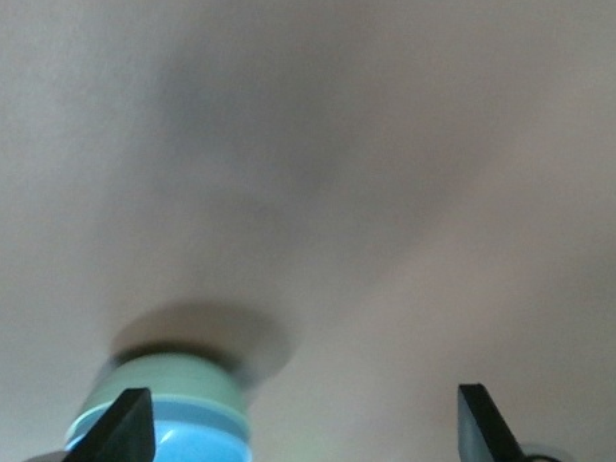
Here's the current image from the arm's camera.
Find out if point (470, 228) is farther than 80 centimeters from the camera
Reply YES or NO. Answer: NO
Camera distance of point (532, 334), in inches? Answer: 17.5 inches
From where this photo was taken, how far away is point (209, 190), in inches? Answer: 12.3 inches
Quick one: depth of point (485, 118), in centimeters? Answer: 28.4 centimeters
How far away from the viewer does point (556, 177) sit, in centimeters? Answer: 31.8 centimeters
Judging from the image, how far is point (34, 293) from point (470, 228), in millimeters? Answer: 301 millimeters
